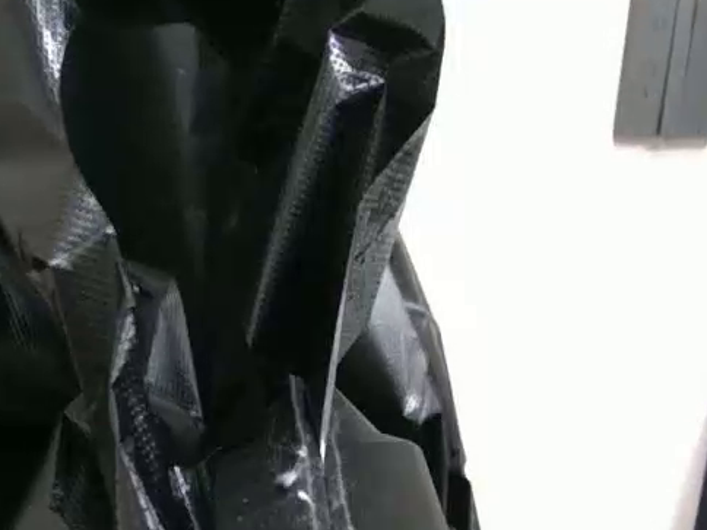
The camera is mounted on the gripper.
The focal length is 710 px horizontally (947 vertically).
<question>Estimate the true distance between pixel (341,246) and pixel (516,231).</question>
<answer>The distance from pixel (341,246) to pixel (516,231) is 43.0 centimeters.</answer>
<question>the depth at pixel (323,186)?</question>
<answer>The camera is separated from pixel (323,186) by 12.6 centimeters.</answer>
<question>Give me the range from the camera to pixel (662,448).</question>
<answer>In this image, the depth of pixel (662,448) is roughly 77.3 centimeters.</answer>
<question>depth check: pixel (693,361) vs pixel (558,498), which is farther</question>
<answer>Between pixel (693,361) and pixel (558,498), the object deeper in the scene is pixel (693,361).</answer>
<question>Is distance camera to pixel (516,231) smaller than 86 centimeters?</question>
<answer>Yes.</answer>
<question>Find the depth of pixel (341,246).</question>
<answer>In camera coordinates, pixel (341,246) has a depth of 12.8 centimeters.</answer>
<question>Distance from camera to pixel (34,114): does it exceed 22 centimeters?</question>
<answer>No.</answer>
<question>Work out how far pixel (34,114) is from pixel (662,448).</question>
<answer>Pixel (34,114) and pixel (662,448) sit about 76.7 centimeters from each other.</answer>
